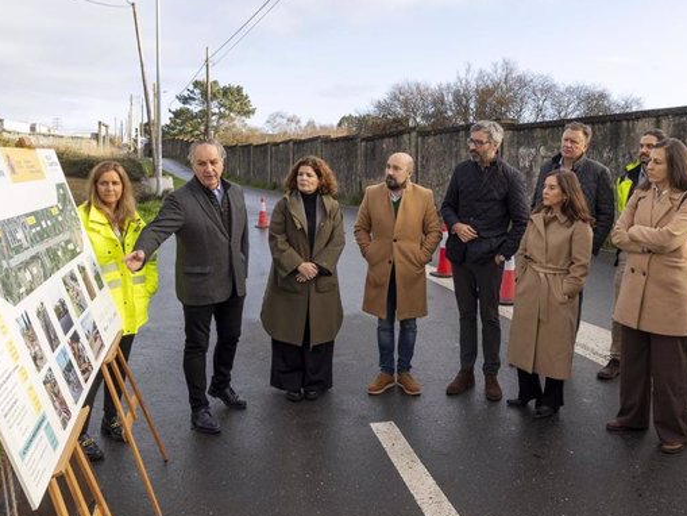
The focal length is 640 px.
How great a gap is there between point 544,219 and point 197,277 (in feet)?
7.82

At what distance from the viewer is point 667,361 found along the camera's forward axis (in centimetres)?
393

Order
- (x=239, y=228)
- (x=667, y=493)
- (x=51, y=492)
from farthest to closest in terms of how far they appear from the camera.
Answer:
(x=239, y=228) → (x=667, y=493) → (x=51, y=492)

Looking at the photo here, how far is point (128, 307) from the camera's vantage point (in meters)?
3.96

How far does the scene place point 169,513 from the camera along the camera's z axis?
10.7 ft

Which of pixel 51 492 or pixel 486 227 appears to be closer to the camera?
pixel 51 492

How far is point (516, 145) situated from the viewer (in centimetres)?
1479

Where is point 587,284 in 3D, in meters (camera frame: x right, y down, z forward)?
(3.26, 0.35, 8.62)

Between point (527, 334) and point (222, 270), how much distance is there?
6.95ft

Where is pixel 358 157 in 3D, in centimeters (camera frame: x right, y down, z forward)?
(57, -389, 2455)

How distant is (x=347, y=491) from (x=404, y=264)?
184cm

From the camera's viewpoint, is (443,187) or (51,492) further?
(443,187)

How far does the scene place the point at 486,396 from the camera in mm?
4792

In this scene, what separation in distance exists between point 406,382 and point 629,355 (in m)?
1.58

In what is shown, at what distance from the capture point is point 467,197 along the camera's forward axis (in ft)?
16.0

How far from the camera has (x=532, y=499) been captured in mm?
3423

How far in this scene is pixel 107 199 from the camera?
3.96 meters

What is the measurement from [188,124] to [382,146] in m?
53.9

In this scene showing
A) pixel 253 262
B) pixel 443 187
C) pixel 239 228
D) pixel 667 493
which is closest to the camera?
pixel 667 493

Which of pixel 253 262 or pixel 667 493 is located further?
pixel 253 262

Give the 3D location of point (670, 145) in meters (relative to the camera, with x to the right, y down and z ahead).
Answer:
(1.95, -0.67, 3.84)

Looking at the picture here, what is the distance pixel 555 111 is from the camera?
141 ft

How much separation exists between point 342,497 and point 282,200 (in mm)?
2209
